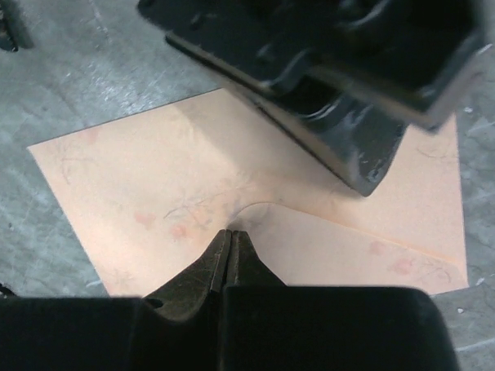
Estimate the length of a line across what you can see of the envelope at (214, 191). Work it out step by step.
True size ≈ 16.6 cm
Endpoints: (54, 193), (460, 190)
Size in the image = sqrt((460 - 54)^2 + (193 - 190)^2) = 406 px
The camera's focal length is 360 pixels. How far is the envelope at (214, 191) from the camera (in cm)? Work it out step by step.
Depth = focal length * true size / size in the image = 360 * 16.6 / 406 = 14.7 cm
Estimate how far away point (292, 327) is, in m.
0.032
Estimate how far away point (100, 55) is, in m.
0.128
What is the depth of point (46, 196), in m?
0.151
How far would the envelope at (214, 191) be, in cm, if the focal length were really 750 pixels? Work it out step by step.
Depth = focal length * true size / size in the image = 750 * 16.6 / 406 = 30.7 cm
